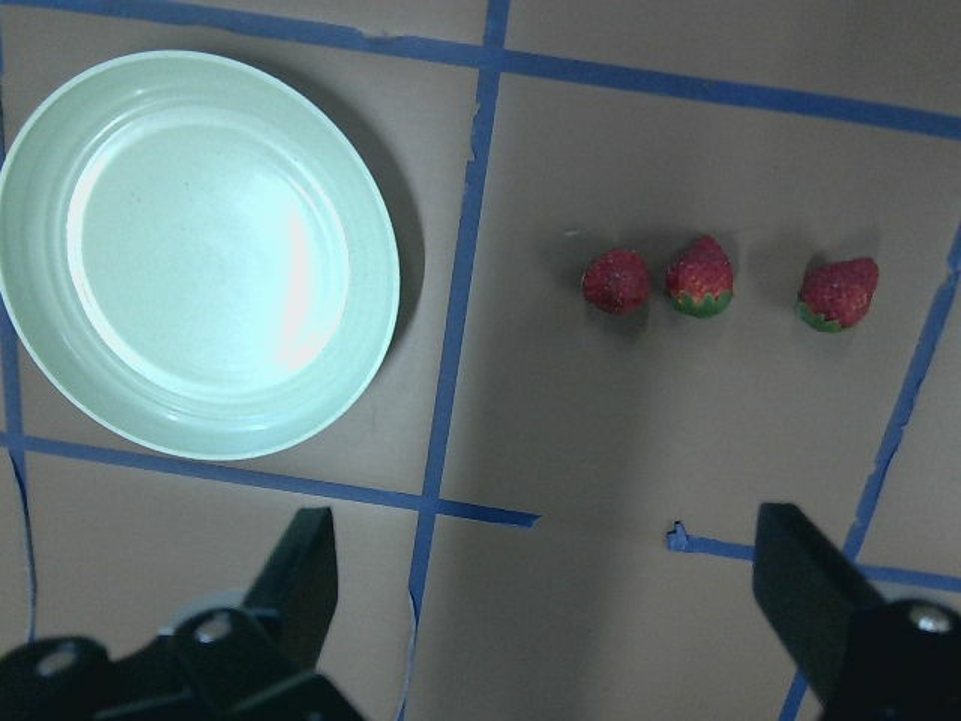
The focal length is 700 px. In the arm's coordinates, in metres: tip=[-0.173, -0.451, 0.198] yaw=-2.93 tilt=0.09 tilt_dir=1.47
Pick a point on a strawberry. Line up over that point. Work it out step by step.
Strawberry: at (698, 284)
Going straight down, the gripper lands at: (535, 314)
Gap right in the picture ≈ 0.074 m
Gap up in the picture ≈ 0.021 m
Picture right, in the arm's axes = (cos(yaw), sin(yaw)) = (cos(-2.93), sin(-2.93)) = (-0.978, -0.210)
Picture up, in the arm's axes = (-sin(yaw), cos(yaw)) = (0.210, -0.978)
Move = gap right × picture right + gap up × picture up = 0.074 × (-0.978, -0.210) + 0.021 × (0.210, -0.978) = (-0.068, -0.036) m
New position = tip + move = (-0.173, -0.451) + (-0.068, -0.036) = (-0.241, -0.487) m
Distance to move = √((-0.068)² + (-0.036)²) = 0.077 m
Already lined up (within 0.02 m)? 0.077 ≥ 0.02, so no
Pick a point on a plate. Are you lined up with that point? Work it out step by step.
Plate: at (201, 277)
Going straight down, the gripper lands at: (535, 314)
Gap right in the picture ≈ -0.168 m
Gap up in the picture ≈ 0.023 m
Picture right, in the arm's axes = (cos(yaw), sin(yaw)) = (cos(-2.93), sin(-2.93)) = (-0.978, -0.210)
Picture up, in the arm's axes = (-sin(yaw), cos(yaw)) = (0.210, -0.978)
Move = gap right × picture right + gap up × picture up = -0.168 × (-0.978, -0.210) + 0.023 × (0.210, -0.978) = (0.169, 0.013) m
New position = tip + move = (-0.173, -0.451) + (0.169, 0.013) = (-0.004, -0.438) m
Distance to move = √(0.169² + 0.013²) = 0.169 m
Lined up (within 0.02 m)? 0.169 ≥ 0.02, so no
